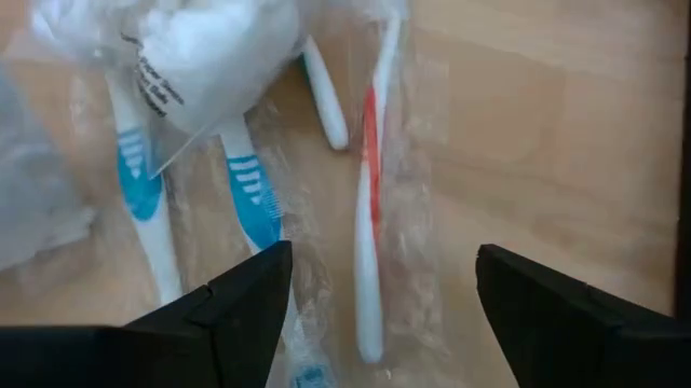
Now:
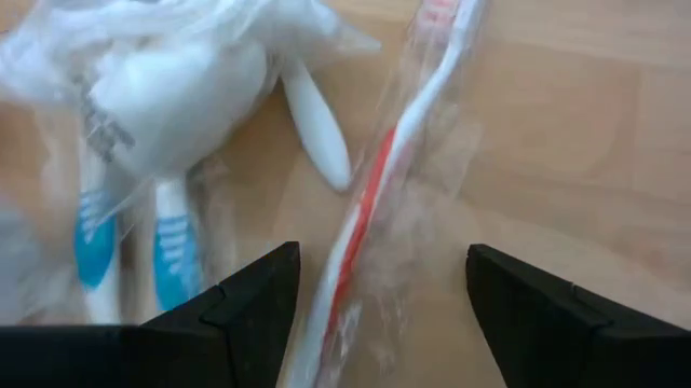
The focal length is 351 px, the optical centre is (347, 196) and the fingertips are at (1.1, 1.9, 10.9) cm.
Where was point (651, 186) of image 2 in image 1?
[569, 179]
